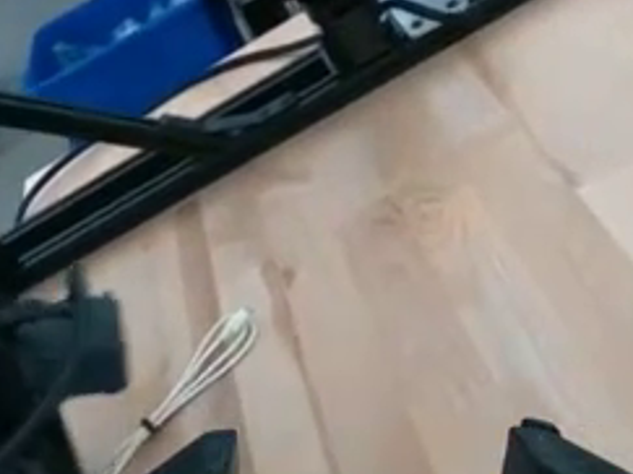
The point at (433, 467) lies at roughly 16.5 inches from the camera.
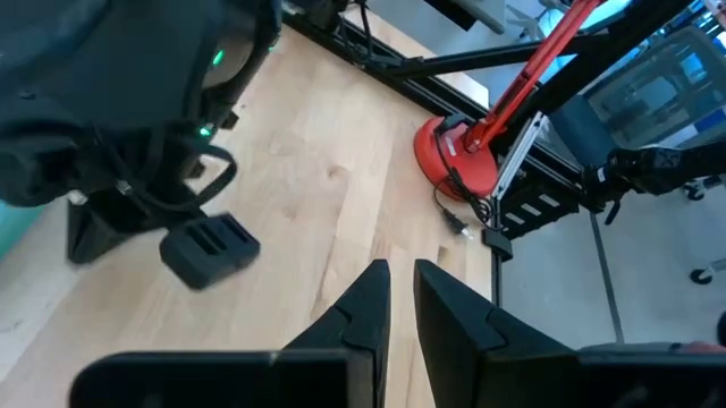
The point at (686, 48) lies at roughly 99.1 inches from the camera.
